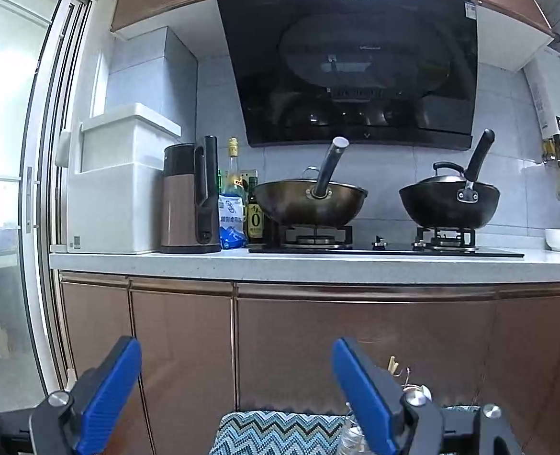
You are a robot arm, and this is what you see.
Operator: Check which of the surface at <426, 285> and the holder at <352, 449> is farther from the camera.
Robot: The surface at <426, 285>.
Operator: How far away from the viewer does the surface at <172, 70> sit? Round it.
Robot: 36 inches.
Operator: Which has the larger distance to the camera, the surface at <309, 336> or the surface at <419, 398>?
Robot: The surface at <309, 336>.
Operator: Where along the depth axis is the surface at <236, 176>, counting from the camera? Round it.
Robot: 36 inches.
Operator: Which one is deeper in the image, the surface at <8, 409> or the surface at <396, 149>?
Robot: The surface at <396, 149>.
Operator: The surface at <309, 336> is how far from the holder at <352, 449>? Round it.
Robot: 9 inches.
